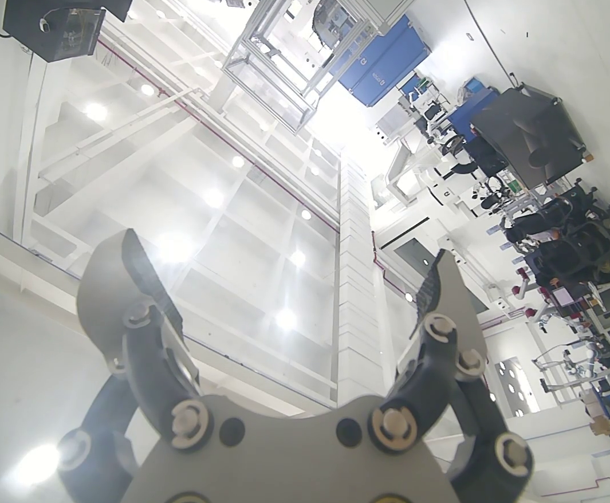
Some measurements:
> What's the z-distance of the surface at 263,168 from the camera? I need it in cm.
477.1 centimetres.
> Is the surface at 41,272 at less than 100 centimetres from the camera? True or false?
False.
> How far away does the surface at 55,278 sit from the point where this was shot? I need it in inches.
73.2 inches.
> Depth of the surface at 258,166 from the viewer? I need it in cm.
478.1 centimetres.
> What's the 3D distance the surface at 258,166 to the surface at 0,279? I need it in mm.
3669 millimetres.
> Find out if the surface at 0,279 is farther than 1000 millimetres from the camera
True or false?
True.
